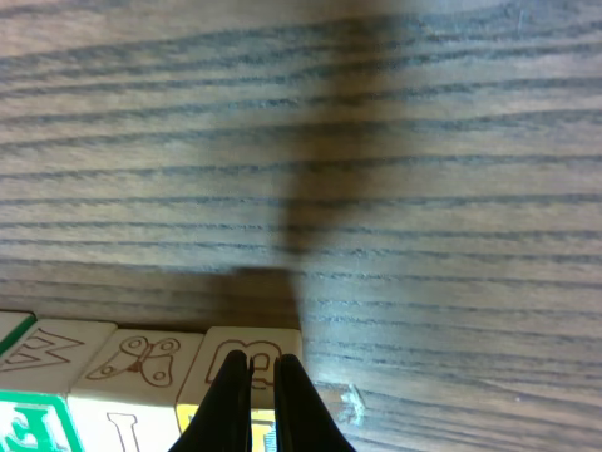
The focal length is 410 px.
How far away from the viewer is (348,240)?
11.0cm

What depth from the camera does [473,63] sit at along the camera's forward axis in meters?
0.089

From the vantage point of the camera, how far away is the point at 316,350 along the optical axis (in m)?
0.127

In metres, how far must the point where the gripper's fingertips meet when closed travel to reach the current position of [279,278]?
0.029

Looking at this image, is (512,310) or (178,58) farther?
(512,310)

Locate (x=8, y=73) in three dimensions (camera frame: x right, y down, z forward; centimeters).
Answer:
(-7.4, -3.9, 9.7)

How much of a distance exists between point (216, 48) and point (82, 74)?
35 mm

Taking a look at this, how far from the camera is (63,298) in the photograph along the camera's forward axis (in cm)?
12.7

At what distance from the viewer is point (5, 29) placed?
0.305ft

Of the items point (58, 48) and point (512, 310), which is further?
point (512, 310)

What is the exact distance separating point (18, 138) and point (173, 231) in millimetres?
48

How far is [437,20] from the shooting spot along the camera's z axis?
86 mm

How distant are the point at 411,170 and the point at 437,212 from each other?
1.3 centimetres

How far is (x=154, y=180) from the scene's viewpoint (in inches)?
4.20

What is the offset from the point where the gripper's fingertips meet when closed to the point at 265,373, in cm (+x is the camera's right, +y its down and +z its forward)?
(-0.3, 0.4, 1.2)

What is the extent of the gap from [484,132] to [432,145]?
0.038 feet

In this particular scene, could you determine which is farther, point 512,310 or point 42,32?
point 512,310

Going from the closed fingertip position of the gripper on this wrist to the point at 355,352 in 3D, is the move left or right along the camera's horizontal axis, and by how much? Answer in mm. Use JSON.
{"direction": "right", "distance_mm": 23}

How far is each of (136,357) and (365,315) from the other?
0.068 meters

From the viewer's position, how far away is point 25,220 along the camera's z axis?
0.379ft

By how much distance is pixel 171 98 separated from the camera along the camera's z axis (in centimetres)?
9.7

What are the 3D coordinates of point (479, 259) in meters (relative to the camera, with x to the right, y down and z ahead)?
(0.046, 0.009, 0.109)

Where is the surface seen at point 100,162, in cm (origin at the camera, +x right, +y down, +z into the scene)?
(-5.4, -1.7, 10.6)

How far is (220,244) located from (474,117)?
0.234 feet

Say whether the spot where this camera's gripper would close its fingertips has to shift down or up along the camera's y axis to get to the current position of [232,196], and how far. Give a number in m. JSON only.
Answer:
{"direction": "up", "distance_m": 0.042}
